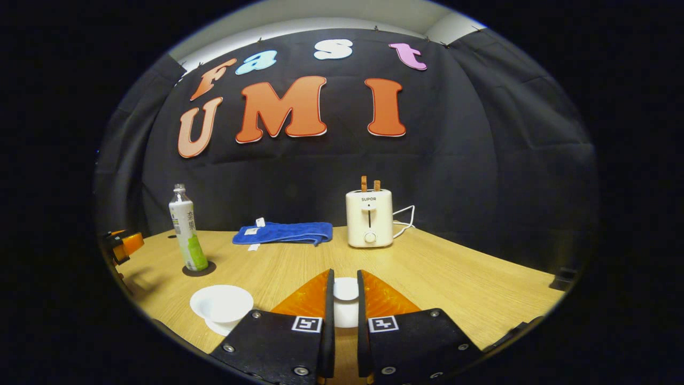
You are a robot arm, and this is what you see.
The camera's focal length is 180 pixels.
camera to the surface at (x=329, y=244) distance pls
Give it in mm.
Maybe 504 millimetres.
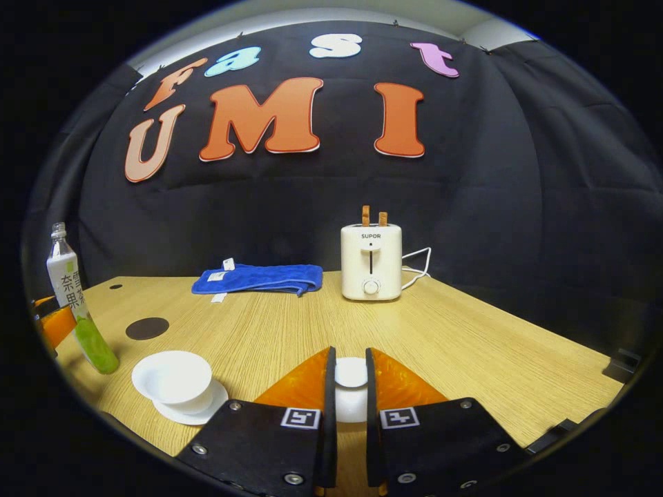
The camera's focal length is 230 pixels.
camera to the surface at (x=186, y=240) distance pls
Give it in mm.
Maybe 621 millimetres.
